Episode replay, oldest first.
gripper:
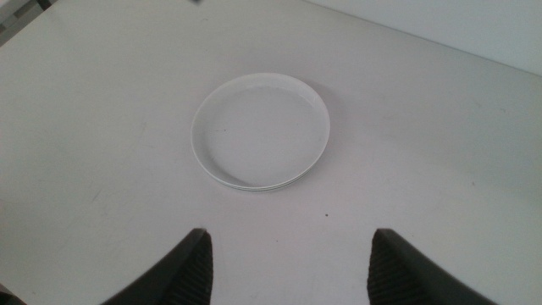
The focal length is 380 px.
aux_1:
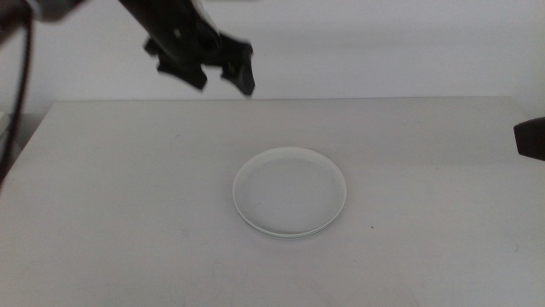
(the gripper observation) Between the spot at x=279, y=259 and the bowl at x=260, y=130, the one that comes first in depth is the spot at x=279, y=259.
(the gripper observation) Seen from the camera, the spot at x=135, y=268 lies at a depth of 0.450 meters.
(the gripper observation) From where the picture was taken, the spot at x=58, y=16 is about 0.691 meters away.
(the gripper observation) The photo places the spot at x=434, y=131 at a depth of 0.515 meters.
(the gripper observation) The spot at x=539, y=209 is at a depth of 0.451 meters.
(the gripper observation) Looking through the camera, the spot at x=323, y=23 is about 0.620 meters away.
